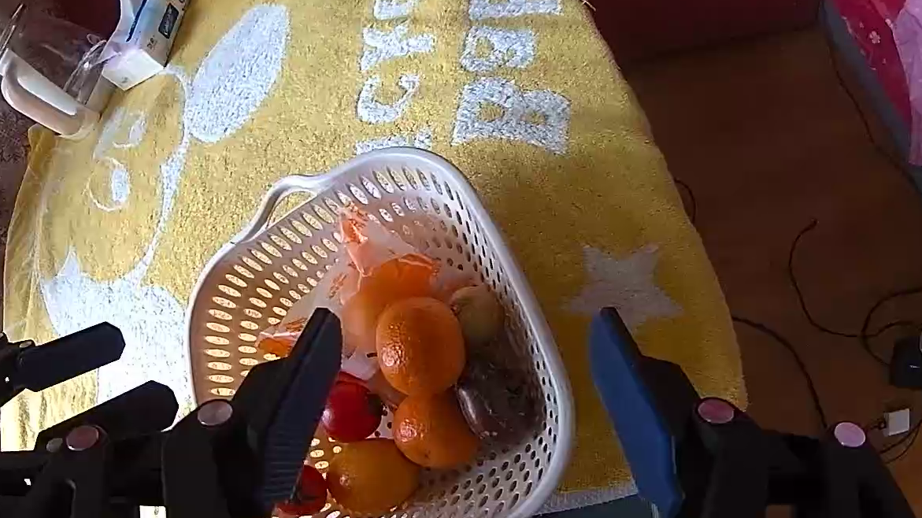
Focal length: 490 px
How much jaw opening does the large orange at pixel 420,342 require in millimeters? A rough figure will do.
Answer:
The real-world width of the large orange at pixel 420,342 is close to 34 mm.
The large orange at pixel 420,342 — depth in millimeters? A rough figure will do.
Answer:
The range from the camera to the large orange at pixel 420,342 is 176 mm.
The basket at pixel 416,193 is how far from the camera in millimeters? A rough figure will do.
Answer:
Relative to the camera, the basket at pixel 416,193 sits at a depth of 223 mm.
